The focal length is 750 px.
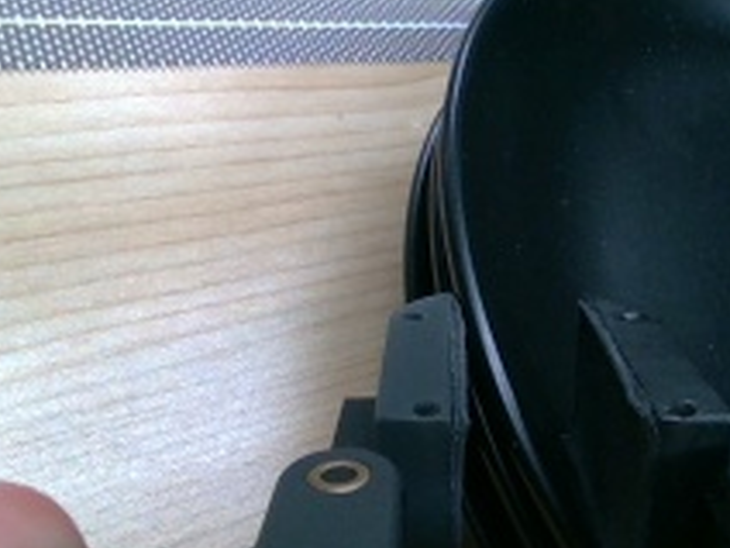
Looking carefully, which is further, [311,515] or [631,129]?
[631,129]

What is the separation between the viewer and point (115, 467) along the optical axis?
0.125 metres

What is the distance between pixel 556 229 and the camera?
0.159 meters

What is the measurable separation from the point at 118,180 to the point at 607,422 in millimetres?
109

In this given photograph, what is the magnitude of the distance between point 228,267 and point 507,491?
0.080 metres

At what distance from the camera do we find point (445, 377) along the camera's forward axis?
0.080 metres

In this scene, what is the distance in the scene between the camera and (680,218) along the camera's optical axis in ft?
0.586

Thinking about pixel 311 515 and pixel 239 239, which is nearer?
pixel 311 515

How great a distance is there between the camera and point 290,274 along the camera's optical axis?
155 millimetres

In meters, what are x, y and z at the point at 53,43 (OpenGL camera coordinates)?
(-0.064, 0.047, -0.166)

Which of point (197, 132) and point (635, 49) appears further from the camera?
point (635, 49)

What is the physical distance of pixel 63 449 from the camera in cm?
12.4

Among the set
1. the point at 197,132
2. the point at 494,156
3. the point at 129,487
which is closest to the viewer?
the point at 129,487

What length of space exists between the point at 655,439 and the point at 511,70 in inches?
4.24

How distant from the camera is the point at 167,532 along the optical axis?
122 millimetres

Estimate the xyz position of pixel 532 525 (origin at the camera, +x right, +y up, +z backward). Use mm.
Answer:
(20, -30, -87)

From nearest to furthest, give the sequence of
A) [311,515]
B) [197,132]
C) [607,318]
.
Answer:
[311,515] < [607,318] < [197,132]

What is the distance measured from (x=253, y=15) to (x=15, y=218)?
0.259ft

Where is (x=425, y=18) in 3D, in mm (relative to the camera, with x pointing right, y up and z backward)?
(17, 71, -211)

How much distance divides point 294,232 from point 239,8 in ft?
0.212

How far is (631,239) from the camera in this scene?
17.0 centimetres

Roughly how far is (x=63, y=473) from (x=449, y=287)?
7.0 cm

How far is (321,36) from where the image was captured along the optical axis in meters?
0.194
